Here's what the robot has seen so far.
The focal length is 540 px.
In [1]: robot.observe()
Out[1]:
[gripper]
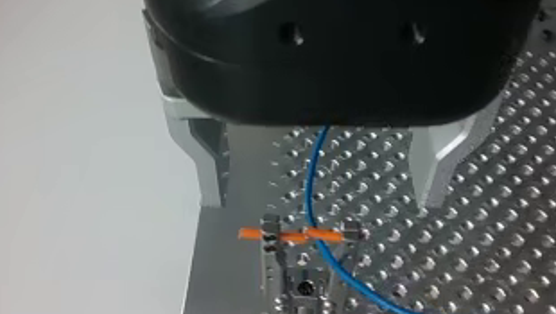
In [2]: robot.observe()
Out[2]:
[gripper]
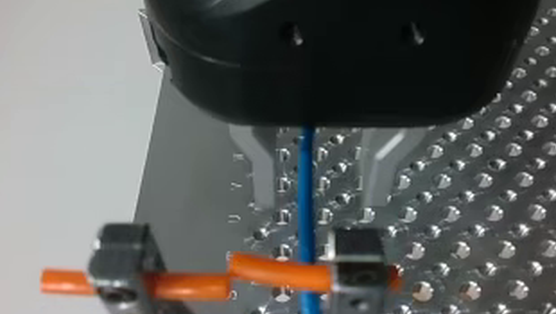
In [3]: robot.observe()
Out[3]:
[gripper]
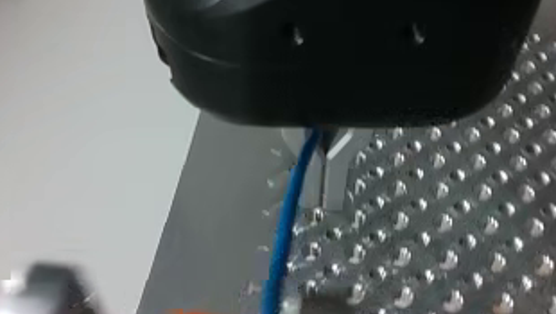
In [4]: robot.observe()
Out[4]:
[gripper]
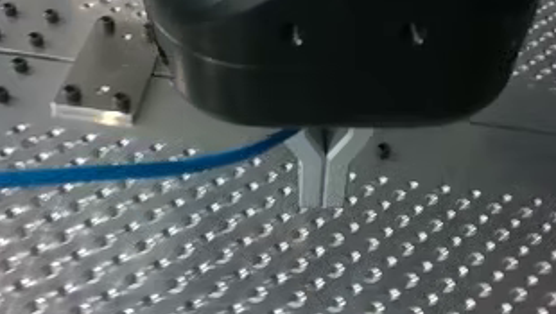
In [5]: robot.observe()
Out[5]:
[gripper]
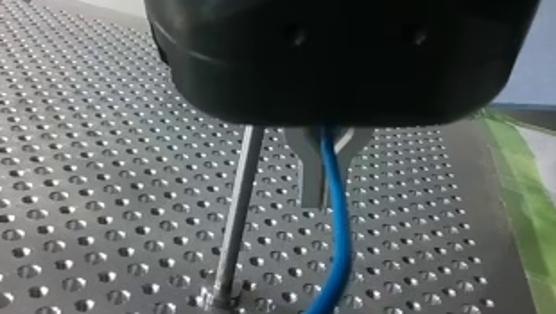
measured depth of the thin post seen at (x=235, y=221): 226 mm.
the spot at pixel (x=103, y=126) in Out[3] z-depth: 334 mm.
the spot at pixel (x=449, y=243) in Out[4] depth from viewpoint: 311 mm.
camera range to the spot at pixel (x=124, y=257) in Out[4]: 274 mm.
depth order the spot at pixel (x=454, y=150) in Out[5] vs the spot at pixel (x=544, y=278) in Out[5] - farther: The spot at pixel (x=454, y=150) in Out[5].
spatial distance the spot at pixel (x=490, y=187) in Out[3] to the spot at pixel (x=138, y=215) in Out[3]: 176 mm.
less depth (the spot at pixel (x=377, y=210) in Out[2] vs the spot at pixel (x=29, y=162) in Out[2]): The spot at pixel (x=377, y=210) in Out[2].
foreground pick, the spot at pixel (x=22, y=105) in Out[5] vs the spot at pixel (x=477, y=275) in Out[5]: The spot at pixel (x=477, y=275) in Out[5].
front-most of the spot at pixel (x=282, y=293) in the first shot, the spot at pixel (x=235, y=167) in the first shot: The spot at pixel (x=282, y=293) in the first shot.
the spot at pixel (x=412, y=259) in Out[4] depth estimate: 299 mm.
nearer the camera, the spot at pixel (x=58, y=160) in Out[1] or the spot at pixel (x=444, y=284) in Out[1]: The spot at pixel (x=444, y=284) in Out[1].
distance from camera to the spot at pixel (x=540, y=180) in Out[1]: 392 mm.
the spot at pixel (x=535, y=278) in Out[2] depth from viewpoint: 235 mm.
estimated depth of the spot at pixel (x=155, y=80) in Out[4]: 373 mm.
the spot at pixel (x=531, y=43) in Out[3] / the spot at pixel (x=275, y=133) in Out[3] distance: 176 mm.
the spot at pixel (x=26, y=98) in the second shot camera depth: 341 mm.
